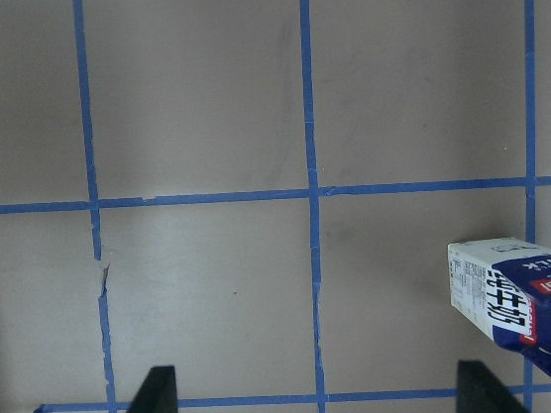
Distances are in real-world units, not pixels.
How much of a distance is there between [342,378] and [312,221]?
0.185m

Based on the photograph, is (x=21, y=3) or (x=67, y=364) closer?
(x=21, y=3)

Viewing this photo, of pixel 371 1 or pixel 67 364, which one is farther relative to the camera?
pixel 67 364

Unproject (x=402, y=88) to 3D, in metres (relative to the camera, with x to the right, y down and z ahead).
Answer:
(0.136, -0.126, 0.492)

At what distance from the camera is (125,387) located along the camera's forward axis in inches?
21.03

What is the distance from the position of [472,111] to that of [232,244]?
29.7cm

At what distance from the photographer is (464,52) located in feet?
1.597

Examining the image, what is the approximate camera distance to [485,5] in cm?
48.1

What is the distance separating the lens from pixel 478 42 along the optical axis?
48.5 cm

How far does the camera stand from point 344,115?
49.7 cm

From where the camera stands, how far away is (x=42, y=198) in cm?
51.5

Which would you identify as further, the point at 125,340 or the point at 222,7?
the point at 125,340

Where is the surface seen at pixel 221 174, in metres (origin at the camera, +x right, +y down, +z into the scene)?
(-0.059, -0.035, 0.507)

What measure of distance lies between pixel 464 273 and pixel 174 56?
37.8 cm

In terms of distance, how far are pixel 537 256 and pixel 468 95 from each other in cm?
18.8

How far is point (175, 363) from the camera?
0.530 m

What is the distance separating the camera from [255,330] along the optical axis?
0.524 meters

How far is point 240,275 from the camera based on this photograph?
0.518m

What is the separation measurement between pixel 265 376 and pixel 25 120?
15.42 inches

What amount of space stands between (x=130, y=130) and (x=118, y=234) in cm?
11.6

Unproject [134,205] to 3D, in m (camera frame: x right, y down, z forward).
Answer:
(-0.157, -0.001, 0.513)
